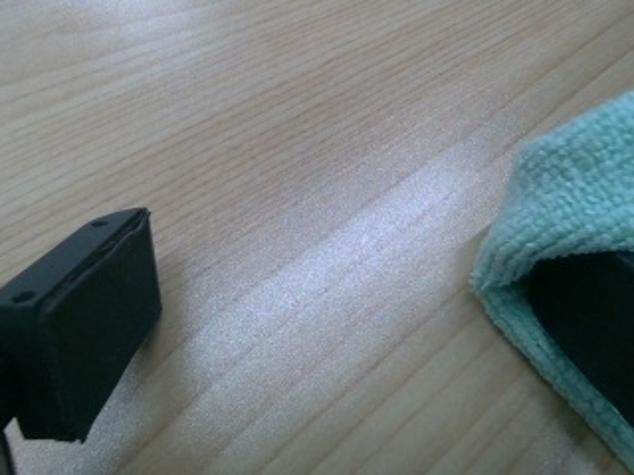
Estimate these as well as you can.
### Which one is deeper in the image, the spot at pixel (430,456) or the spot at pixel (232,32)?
the spot at pixel (232,32)

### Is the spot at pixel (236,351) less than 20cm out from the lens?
yes

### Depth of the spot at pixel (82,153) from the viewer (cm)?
11.4cm

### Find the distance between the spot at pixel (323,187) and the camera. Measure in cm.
11.1cm

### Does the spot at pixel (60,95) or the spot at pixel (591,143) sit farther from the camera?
the spot at pixel (60,95)

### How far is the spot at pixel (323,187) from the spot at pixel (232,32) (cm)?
6.3cm

